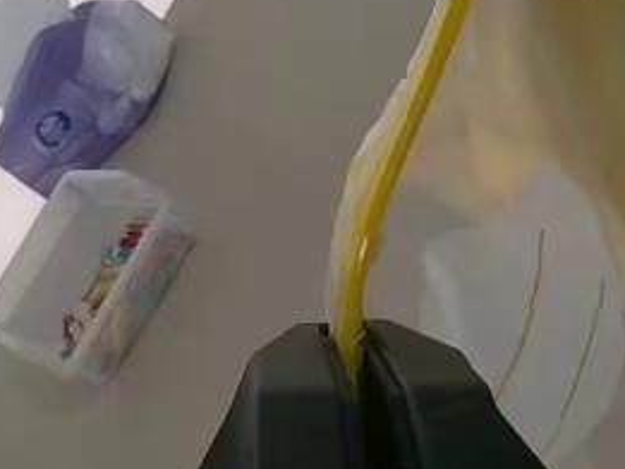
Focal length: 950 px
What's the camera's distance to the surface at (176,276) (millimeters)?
Roughly 463 mm from the viewpoint.
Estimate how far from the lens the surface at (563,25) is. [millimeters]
The surface at (563,25) sits about 165 mm away.
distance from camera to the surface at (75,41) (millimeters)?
Somewhere near 625 mm.
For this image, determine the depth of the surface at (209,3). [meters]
The surface at (209,3) sits about 0.659 m away.
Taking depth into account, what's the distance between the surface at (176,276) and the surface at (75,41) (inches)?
About 9.3 in, straight-line.
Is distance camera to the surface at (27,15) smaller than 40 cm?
no
